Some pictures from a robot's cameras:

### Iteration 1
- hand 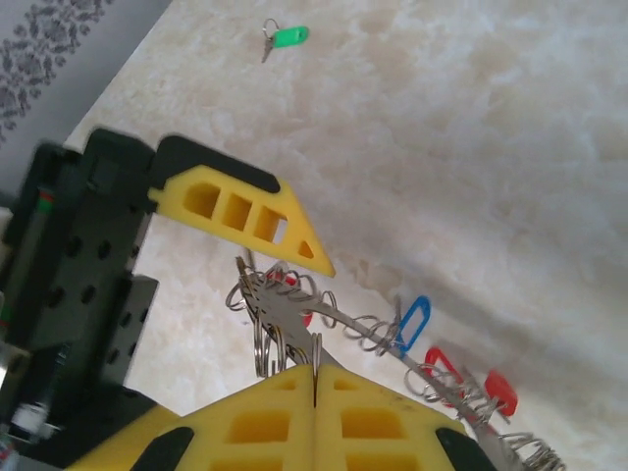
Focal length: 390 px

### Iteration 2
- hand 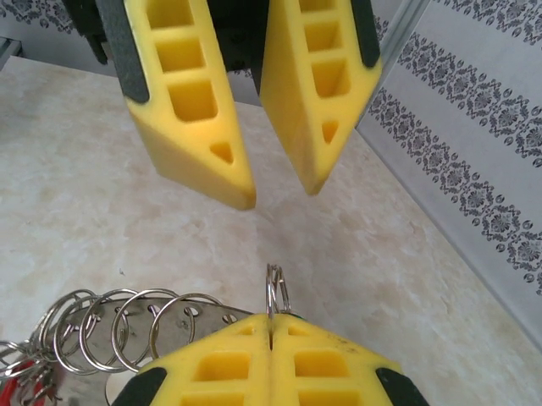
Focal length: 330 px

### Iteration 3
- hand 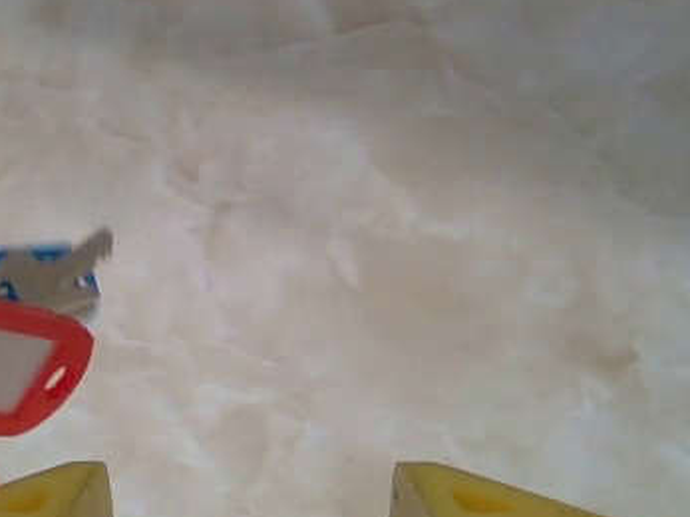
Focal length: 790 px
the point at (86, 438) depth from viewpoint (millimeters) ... 270
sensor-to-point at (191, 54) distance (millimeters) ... 291
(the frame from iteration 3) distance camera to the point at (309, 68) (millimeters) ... 280
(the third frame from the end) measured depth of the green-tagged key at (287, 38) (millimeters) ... 444
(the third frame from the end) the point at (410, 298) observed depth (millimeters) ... 299
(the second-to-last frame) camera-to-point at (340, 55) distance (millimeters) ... 91
